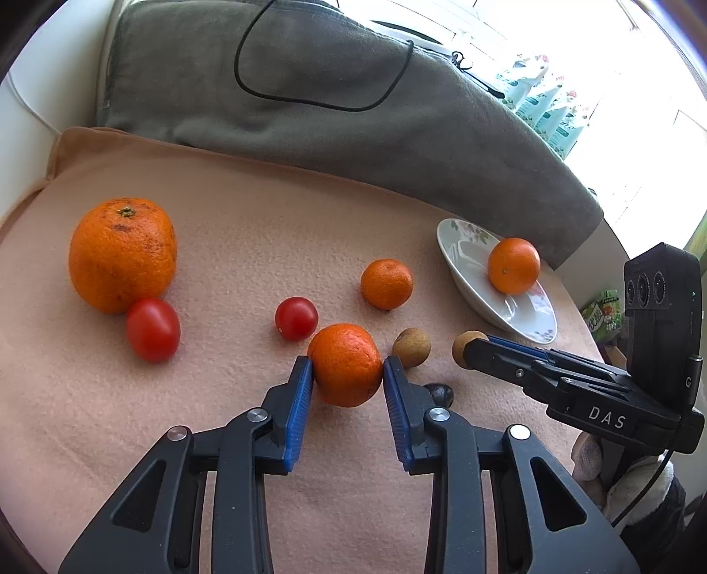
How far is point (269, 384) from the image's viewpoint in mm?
131

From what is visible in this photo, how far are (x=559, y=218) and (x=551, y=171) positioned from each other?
0.108 m

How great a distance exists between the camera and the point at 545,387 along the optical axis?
102 mm

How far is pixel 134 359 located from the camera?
106mm

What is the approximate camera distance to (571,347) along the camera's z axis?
0.286 metres

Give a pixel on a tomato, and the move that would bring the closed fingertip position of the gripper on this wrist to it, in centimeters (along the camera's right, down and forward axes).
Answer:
[153,329], offset (-9.3, -1.7, -2.6)

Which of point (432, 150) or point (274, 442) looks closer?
point (274, 442)

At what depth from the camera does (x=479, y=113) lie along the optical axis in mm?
230

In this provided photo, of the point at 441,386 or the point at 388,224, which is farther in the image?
the point at 388,224

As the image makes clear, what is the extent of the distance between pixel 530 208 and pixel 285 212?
1.206 feet

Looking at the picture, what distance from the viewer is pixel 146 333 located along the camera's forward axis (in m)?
0.103

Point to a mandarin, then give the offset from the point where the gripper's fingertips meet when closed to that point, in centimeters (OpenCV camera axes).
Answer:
(345,364), offset (-0.1, -0.5, -1.8)

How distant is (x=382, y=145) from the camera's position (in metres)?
0.252

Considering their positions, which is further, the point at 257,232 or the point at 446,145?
the point at 446,145

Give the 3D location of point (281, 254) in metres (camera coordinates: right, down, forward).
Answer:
(-0.050, -0.029, 0.196)

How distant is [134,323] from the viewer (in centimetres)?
10.1

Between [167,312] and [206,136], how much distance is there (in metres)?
0.219

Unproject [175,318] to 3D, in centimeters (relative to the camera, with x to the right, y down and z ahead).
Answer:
(-8.8, 1.3, 11.8)

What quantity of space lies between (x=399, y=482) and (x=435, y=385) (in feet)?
0.204
